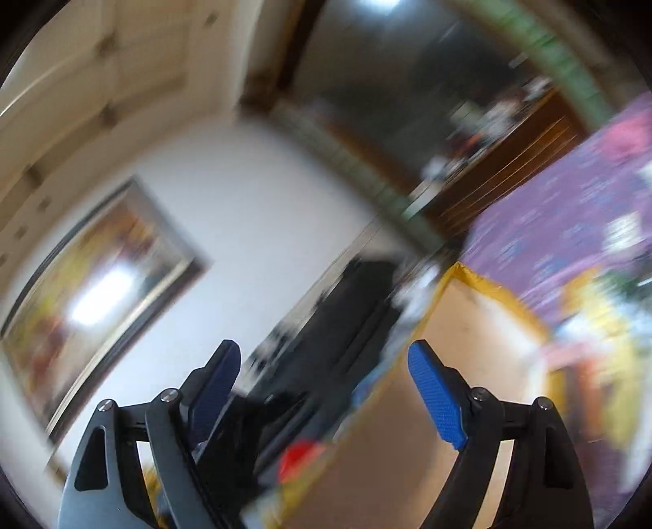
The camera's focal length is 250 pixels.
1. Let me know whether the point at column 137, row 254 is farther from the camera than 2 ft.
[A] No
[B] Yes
B
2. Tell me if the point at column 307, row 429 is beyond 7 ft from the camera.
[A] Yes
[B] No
B
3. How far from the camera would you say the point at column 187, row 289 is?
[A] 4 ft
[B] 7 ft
A
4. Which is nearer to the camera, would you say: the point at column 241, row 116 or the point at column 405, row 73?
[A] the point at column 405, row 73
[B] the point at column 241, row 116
A
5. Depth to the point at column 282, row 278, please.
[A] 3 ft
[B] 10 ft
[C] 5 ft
C
